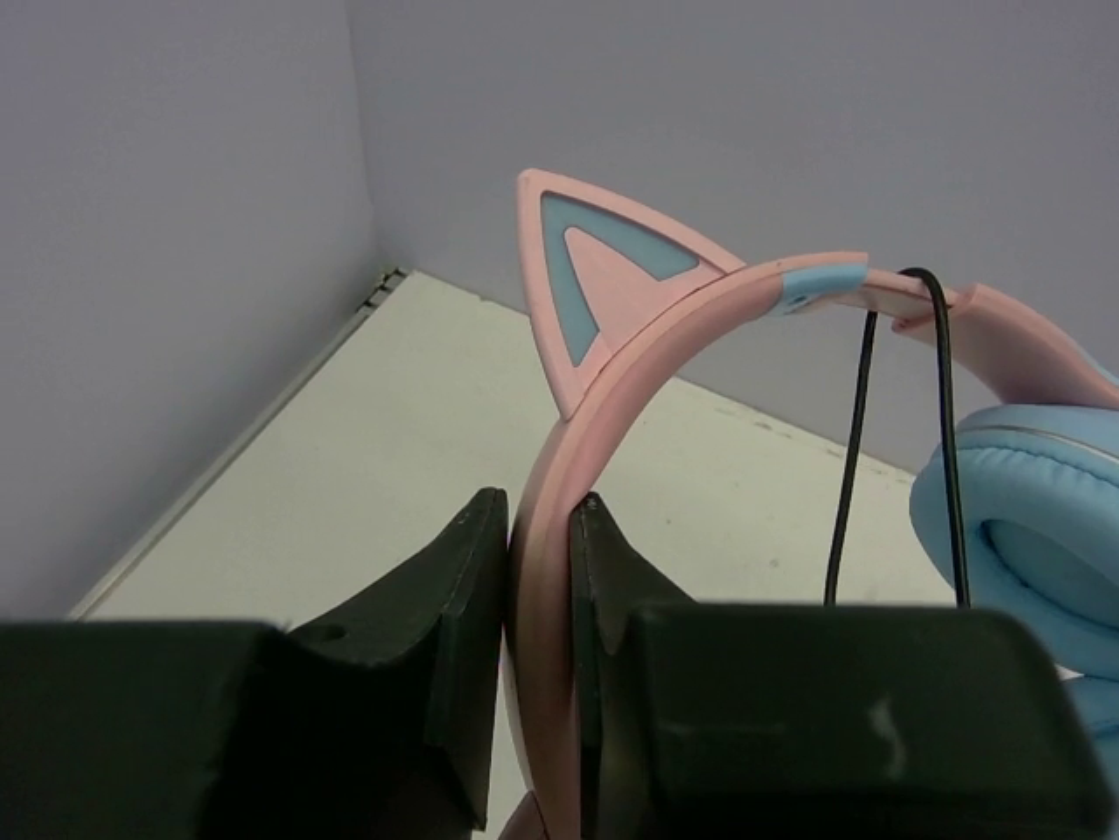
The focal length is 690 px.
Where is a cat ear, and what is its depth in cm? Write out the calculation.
Pixel: (607, 263)
Opposite edges: (520, 184), (643, 328)
Size in pixels = sqrt((643 - 520)^2 + (328 - 184)^2) = 189 px
True size ≈ 3.9 cm
Distance from the camera = focal length * true size / size in pixels = 690 * 3.9 / 189 = 14.2 cm
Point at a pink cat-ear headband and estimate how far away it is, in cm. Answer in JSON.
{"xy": [632, 293], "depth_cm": 14.1}
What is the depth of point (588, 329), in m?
0.135
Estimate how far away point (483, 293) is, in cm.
74.8
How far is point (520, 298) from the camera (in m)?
0.731
